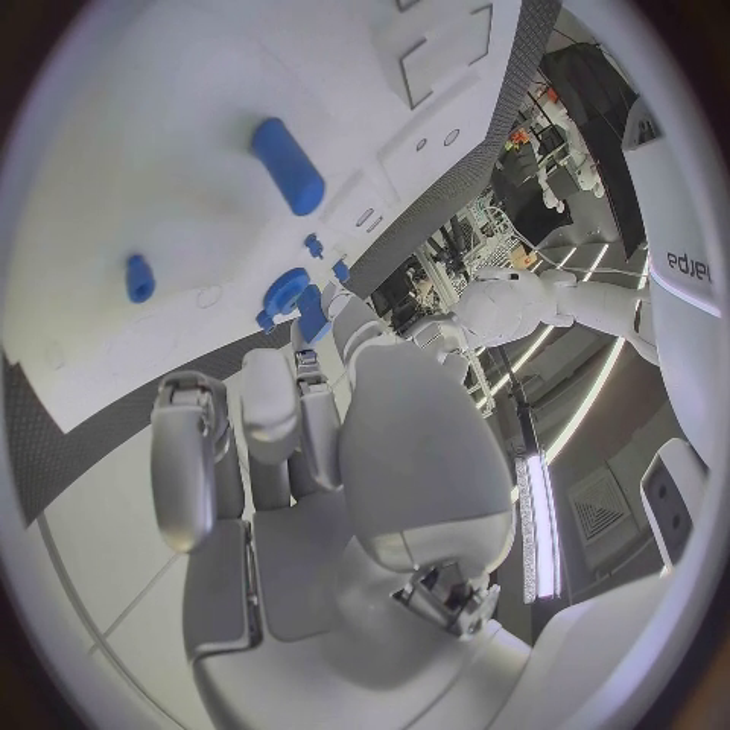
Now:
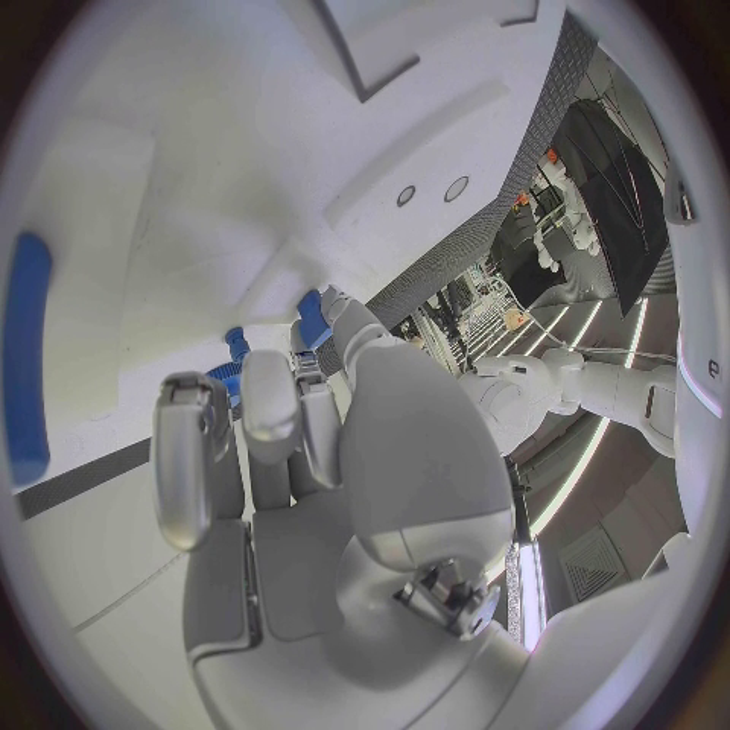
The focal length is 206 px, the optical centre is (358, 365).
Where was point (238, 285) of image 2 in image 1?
[325, 196]
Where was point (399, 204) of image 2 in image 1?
[417, 149]
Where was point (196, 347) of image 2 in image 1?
[286, 244]
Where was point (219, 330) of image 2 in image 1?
[303, 232]
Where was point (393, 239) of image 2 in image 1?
[410, 173]
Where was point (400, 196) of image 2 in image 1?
[418, 146]
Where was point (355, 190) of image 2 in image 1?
[393, 143]
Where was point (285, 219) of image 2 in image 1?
[358, 158]
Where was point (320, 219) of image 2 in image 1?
[373, 159]
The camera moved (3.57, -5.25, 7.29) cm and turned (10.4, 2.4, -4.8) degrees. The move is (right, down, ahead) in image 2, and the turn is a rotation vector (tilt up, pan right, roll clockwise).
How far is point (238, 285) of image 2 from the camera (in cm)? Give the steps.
In image 1: (325, 196)
Lens distortion: too large to triangulate
Estimated depth ≈ 9.1 cm
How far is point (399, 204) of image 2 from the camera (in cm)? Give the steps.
In image 1: (417, 149)
Lens distortion: too large to triangulate
Estimated depth ≈ 10.6 cm
